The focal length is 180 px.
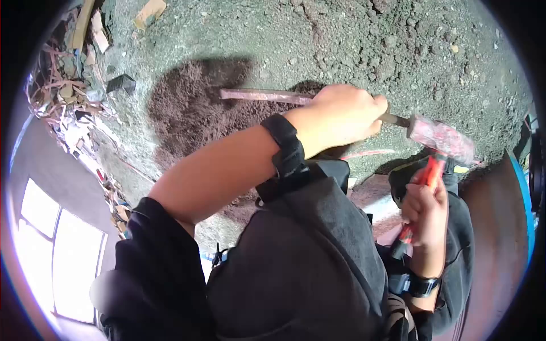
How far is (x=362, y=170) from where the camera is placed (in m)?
0.468

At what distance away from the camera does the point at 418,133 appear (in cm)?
15.5

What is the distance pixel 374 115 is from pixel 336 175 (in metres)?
0.132

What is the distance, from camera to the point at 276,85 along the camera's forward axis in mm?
272

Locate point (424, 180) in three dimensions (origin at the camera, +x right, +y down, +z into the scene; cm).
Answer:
(19.6, 1.0, 17.1)

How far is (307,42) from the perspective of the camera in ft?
0.683

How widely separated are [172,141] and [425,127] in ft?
1.771

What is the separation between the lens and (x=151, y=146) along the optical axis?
425 mm

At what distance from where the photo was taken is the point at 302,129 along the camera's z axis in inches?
6.59

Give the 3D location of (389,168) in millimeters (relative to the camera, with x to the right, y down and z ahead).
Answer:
(319, -13, 420)

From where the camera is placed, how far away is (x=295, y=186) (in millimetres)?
212

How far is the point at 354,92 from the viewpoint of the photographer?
0.571 feet

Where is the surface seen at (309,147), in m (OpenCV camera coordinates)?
(0.033, -0.026, 0.177)

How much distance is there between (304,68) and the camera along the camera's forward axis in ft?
0.787
